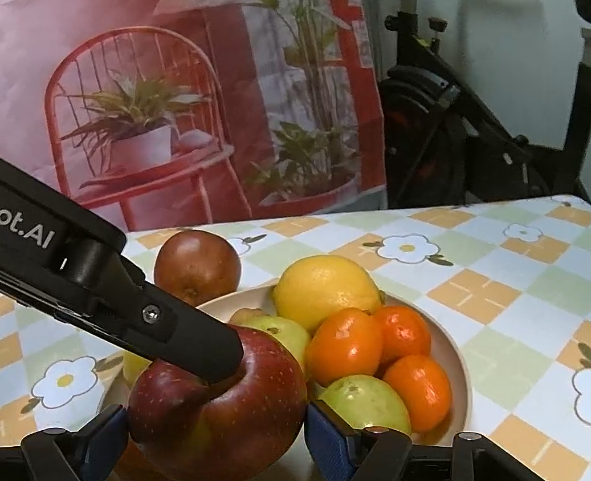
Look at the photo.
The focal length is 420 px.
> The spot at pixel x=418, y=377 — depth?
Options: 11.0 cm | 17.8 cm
17.8 cm
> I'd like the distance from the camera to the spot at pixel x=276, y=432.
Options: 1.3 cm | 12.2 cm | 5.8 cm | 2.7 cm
12.2 cm
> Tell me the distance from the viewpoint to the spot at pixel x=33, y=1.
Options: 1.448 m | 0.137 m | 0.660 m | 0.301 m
0.660 m
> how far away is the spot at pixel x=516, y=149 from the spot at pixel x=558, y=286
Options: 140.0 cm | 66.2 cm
66.2 cm
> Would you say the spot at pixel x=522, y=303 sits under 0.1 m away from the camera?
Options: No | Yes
No
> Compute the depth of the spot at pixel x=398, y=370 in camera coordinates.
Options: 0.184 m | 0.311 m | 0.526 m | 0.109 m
0.184 m
